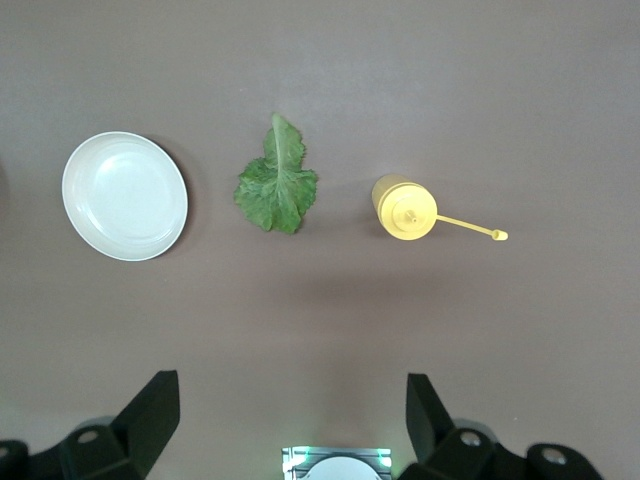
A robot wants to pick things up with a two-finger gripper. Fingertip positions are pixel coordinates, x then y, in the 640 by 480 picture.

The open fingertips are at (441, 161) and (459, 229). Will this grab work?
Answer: No

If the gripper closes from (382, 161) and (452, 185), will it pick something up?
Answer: No

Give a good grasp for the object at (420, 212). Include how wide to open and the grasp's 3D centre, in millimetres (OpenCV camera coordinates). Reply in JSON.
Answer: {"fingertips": [[378, 232], [433, 185]], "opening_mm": 82, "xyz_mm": [96, -37, 448]}

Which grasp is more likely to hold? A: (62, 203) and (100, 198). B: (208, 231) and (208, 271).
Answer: A

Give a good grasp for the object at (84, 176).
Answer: [[104, 261], [125, 226]]

